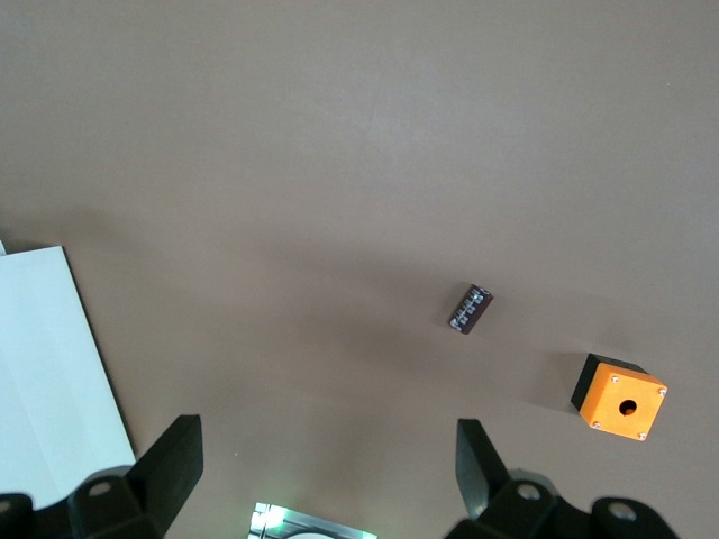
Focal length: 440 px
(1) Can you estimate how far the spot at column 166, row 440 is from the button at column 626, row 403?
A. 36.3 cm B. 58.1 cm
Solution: B
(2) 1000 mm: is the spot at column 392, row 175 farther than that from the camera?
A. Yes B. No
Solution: B
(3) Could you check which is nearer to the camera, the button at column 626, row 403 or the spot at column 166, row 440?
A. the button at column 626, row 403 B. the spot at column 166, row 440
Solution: B
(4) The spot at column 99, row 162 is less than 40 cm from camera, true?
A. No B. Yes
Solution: A
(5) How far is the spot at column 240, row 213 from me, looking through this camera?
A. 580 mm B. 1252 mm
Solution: A
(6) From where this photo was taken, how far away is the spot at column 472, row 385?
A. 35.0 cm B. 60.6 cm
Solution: B
